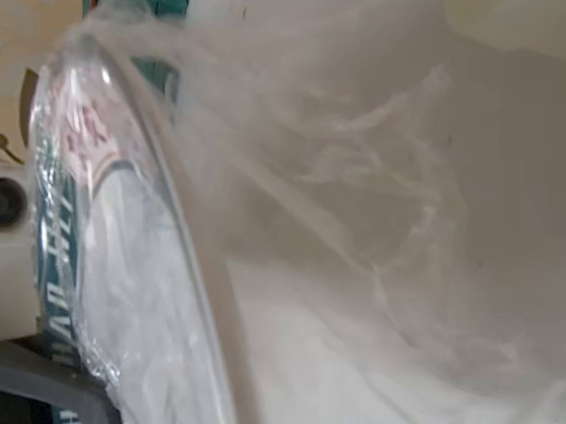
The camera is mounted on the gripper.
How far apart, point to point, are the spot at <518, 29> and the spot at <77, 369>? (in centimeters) 17.1 centimeters
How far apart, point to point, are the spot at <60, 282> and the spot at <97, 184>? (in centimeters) 5.1 centimeters
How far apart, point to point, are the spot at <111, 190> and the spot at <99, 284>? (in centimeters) 3.3 centimeters
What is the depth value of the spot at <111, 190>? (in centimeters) 14.0 centimeters
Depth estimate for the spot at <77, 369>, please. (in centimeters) 18.9 centimeters
